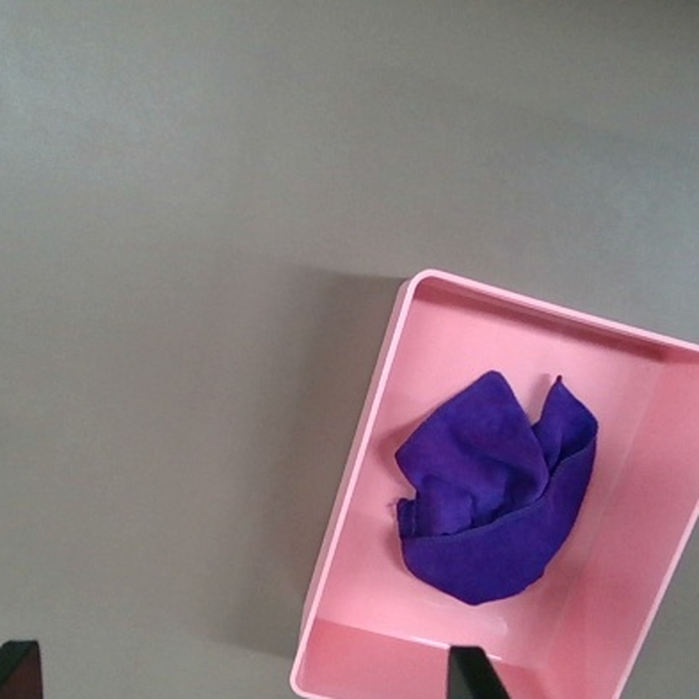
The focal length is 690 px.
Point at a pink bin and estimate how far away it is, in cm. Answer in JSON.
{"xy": [667, 399], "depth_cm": 54.0}
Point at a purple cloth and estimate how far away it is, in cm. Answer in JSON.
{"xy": [500, 479], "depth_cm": 54.9}
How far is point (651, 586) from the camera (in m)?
0.506
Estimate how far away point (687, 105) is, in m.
0.510
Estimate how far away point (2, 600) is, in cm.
60.4
